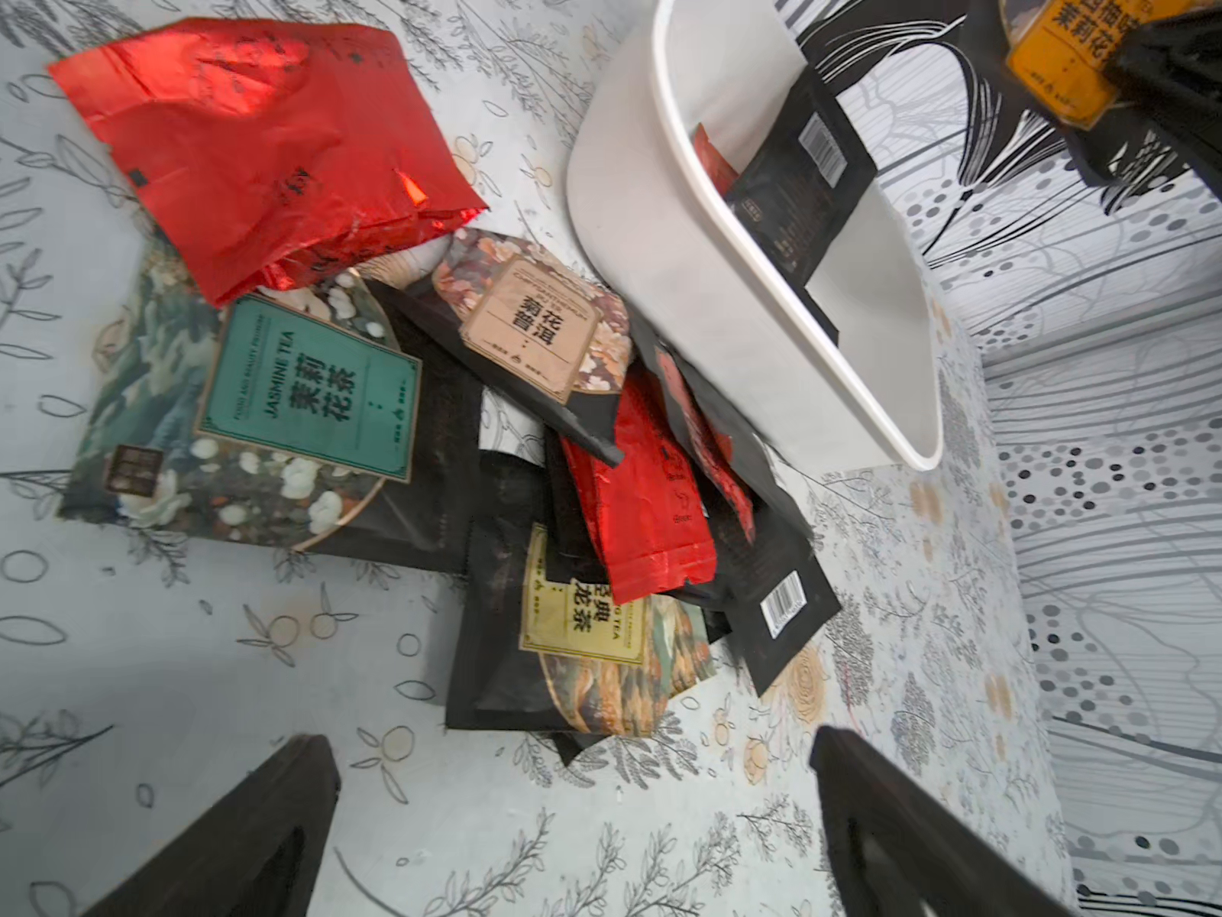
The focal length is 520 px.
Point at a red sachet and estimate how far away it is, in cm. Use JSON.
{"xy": [266, 125], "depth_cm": 12.6}
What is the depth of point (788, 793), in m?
0.233
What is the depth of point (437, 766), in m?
0.138
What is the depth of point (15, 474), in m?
0.100
